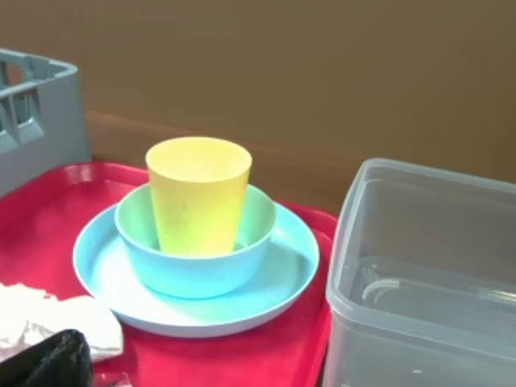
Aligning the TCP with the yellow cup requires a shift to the left.
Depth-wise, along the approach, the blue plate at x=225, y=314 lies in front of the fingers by 20.2 centimetres.
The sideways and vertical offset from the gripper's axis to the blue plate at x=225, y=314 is 7.5 centimetres left and 16.2 centimetres down.
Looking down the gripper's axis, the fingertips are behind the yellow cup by 27.0 centimetres.
